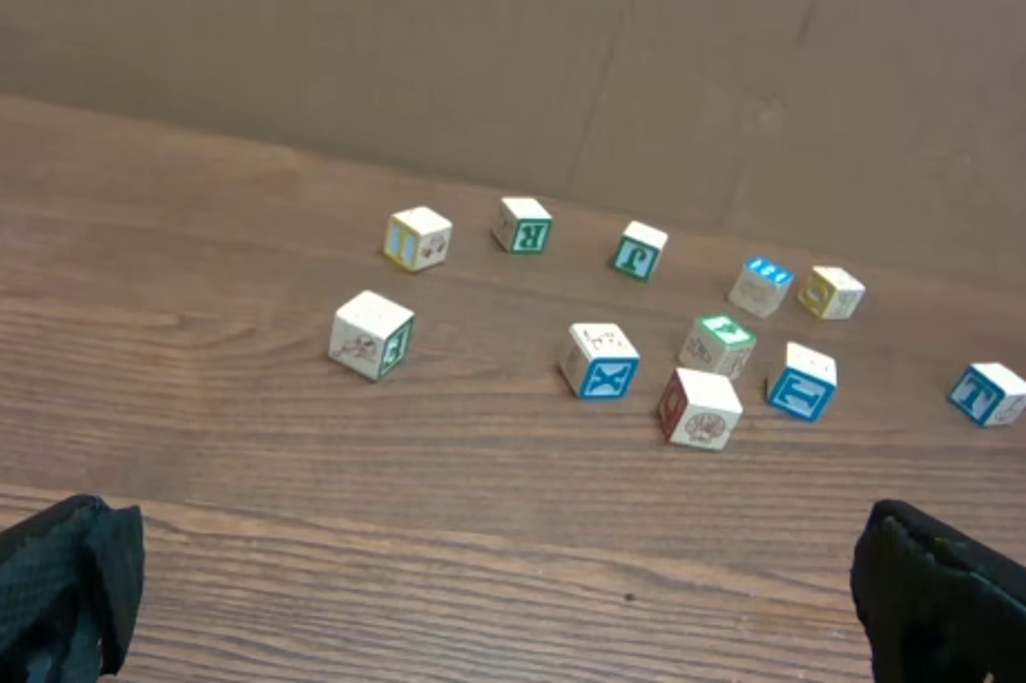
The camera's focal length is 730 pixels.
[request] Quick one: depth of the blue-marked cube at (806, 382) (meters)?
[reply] Roughly 0.423 m.
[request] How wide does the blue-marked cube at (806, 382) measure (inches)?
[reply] Looks like 1.3 in.
